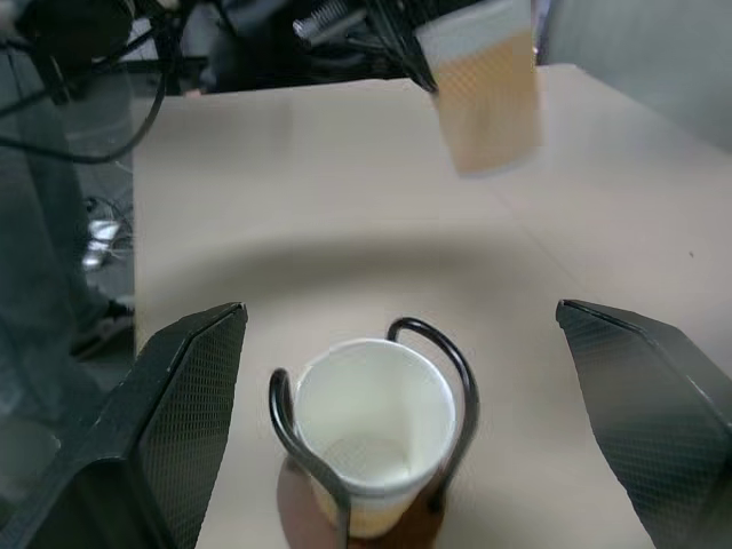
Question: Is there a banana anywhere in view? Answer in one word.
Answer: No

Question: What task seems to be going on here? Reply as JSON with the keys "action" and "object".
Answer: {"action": "pouring or transferring contents between cups", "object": "paper cup"}

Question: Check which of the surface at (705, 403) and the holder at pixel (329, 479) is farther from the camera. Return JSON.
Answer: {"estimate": "holder at pixel (329, 479)"}

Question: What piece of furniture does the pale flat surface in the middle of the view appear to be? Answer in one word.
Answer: Table

